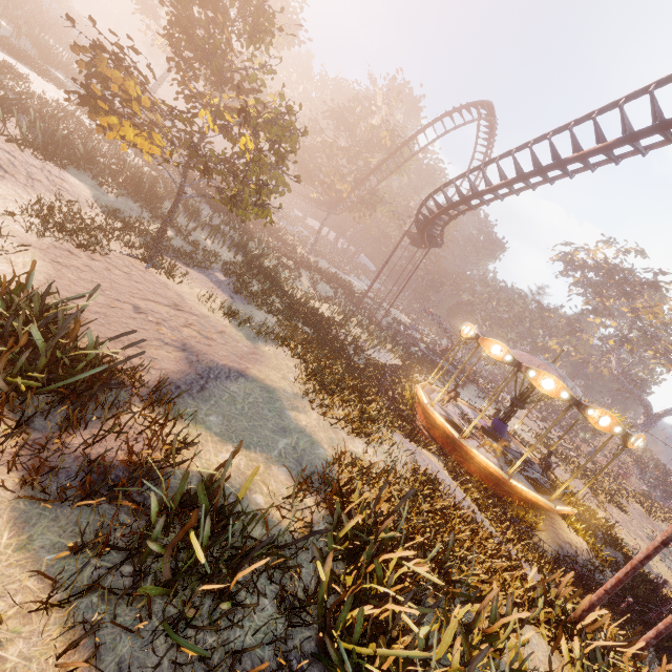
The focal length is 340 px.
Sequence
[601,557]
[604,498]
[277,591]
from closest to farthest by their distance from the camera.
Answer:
[277,591] < [601,557] < [604,498]

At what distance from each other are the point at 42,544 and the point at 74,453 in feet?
3.73

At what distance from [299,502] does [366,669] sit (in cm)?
217

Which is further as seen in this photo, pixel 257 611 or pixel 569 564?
pixel 569 564

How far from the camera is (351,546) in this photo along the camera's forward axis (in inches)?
189

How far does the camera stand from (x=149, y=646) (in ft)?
9.71

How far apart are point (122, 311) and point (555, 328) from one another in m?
87.8

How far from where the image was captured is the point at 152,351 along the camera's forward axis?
675cm

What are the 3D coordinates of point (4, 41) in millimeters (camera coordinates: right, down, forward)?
(-17146, -15244, 17391)

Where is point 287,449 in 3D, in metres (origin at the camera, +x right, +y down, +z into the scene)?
(-0.93, 2.18, 6.43)

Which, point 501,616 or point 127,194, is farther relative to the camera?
point 127,194

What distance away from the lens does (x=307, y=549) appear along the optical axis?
4.66 m

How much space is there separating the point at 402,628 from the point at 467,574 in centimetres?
213

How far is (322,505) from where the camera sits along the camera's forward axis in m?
5.67

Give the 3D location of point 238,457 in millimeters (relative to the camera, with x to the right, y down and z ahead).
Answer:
(-1605, 2003, 5551)

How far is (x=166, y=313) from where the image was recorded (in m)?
8.45

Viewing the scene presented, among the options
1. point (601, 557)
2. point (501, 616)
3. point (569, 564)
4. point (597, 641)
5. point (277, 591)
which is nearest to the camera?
point (277, 591)

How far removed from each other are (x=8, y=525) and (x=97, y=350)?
2.43 metres

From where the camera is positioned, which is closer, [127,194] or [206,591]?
[206,591]

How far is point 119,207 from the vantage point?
12352mm

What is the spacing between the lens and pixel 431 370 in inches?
1162

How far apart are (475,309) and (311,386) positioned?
243 feet

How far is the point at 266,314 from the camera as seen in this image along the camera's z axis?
13047mm
